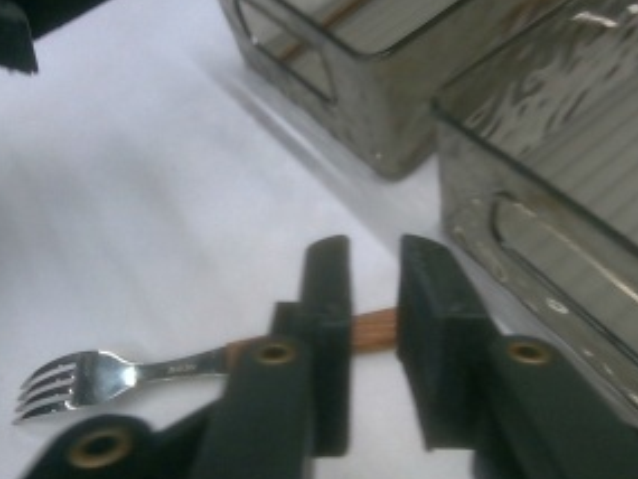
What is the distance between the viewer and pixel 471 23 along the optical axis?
0.630ft

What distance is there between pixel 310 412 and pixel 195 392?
0.526 ft

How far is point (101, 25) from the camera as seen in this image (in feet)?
1.232

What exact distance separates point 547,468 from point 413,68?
0.167 m

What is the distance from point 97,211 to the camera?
0.275m

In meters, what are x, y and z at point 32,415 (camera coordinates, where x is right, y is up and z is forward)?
(-0.120, -0.074, 0.206)

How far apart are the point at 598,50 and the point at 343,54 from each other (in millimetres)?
112

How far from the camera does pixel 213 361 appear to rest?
21.0 centimetres

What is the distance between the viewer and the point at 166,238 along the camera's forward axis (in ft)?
0.835

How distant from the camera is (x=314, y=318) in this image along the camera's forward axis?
73mm

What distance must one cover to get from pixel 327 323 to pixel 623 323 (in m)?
0.159

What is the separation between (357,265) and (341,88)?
3.10 inches

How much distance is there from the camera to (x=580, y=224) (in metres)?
0.129

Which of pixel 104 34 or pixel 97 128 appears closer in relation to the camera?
pixel 97 128

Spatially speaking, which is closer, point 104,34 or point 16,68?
point 16,68

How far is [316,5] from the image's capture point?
0.322 m

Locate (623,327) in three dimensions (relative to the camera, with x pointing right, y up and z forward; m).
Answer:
(0.116, -0.034, 0.181)

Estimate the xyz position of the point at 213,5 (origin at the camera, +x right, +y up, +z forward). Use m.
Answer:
(-0.077, 0.171, 0.358)

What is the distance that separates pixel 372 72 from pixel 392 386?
0.121 metres

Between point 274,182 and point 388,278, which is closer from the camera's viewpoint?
point 388,278

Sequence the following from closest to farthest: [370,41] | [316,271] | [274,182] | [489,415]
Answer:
[489,415], [316,271], [274,182], [370,41]

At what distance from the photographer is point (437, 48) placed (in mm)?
190

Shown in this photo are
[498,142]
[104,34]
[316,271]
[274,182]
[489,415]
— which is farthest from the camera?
[104,34]
